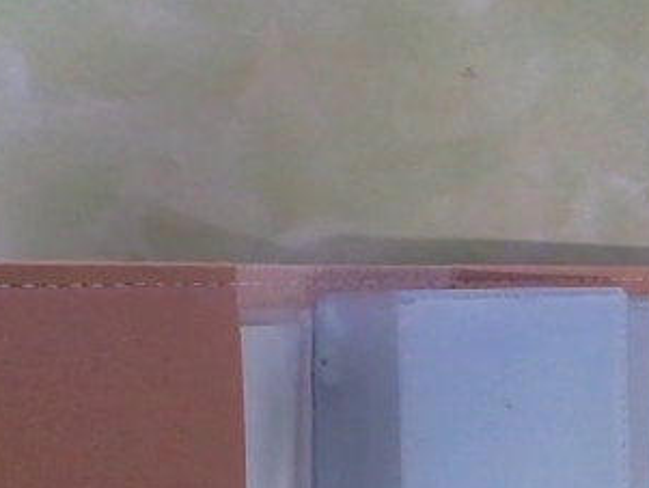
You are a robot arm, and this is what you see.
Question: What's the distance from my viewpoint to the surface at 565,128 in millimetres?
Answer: 162mm.

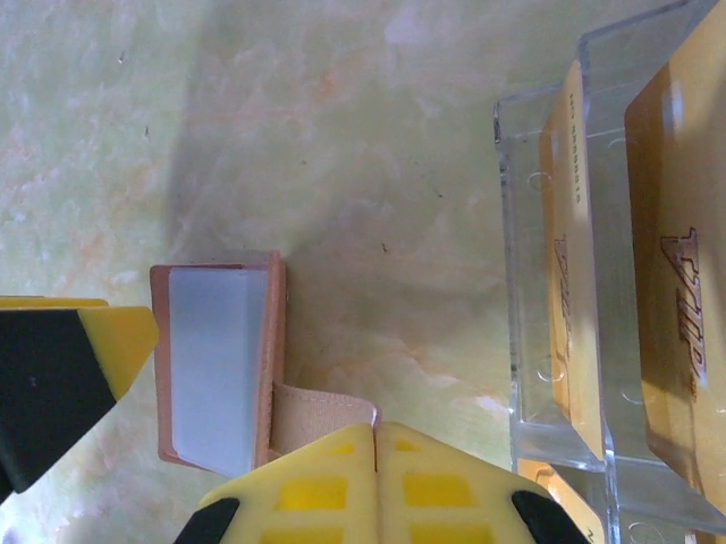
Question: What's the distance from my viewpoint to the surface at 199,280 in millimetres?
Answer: 212mm.

